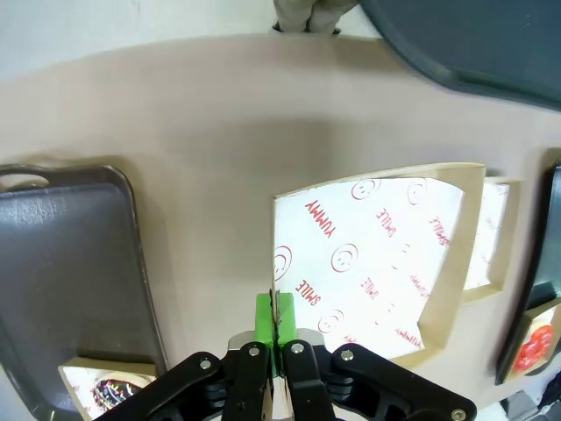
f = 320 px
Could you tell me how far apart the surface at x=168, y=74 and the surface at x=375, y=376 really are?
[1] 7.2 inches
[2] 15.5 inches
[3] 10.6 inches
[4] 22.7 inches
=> [3] 10.6 inches
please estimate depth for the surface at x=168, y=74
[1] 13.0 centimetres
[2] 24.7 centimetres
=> [2] 24.7 centimetres
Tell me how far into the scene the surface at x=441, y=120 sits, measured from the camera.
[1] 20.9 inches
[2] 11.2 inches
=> [2] 11.2 inches
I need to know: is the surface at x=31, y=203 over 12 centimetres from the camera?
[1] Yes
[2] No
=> [1] Yes
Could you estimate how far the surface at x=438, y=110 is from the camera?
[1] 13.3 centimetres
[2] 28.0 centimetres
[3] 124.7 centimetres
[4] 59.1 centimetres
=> [2] 28.0 centimetres
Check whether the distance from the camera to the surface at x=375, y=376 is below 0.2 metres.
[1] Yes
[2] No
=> [1] Yes
